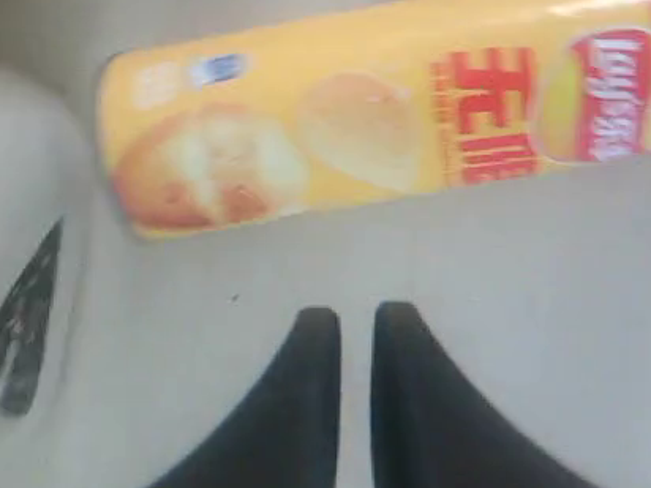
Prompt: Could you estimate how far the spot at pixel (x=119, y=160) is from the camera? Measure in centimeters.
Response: About 25.3 centimeters.

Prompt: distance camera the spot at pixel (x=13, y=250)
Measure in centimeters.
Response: About 26.6 centimeters.

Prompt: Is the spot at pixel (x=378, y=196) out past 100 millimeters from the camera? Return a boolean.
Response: True

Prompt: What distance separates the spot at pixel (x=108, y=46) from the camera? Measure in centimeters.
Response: About 32.3 centimeters.

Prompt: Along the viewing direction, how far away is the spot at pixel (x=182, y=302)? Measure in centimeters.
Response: About 32.8 centimeters.

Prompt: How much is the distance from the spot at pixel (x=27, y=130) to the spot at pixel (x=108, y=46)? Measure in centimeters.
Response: About 5.5 centimeters.

